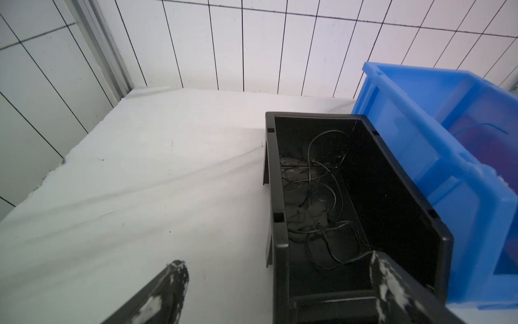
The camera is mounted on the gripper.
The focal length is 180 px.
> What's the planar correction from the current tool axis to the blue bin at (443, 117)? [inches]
right by 10.2 inches / up by 0.9 inches
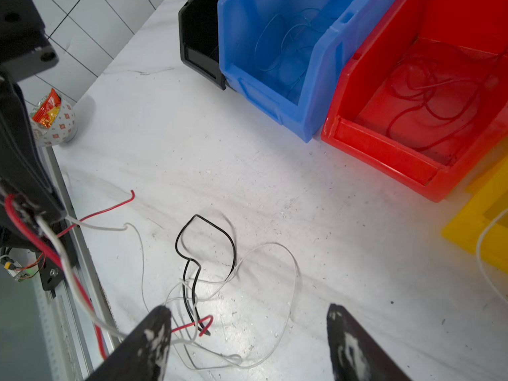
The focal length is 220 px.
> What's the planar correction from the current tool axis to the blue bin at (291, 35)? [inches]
right by 2.4 inches / up by 5.2 inches
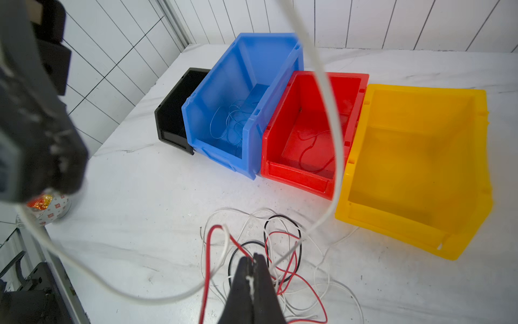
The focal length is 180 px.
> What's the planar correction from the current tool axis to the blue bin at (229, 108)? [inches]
left by 2.1 inches / up by 0.2 inches
